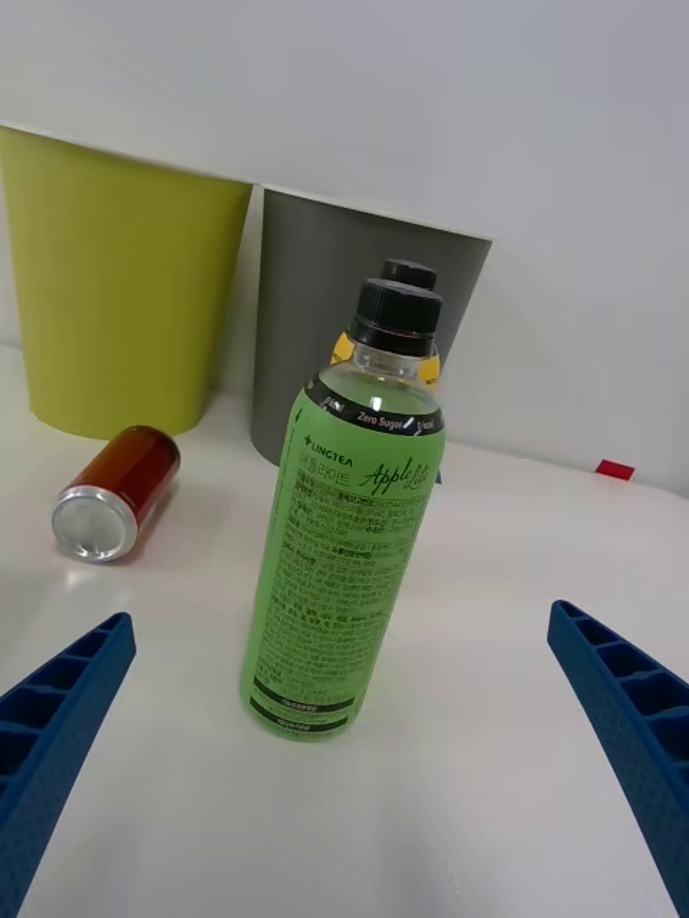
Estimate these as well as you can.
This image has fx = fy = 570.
what length is the green-labelled plastic bottle
9.5 inches.
How wide must the gripper open to fit around the green-labelled plastic bottle?
2.3 inches.
Distance of the green-labelled plastic bottle from the lens?
8.2 inches.
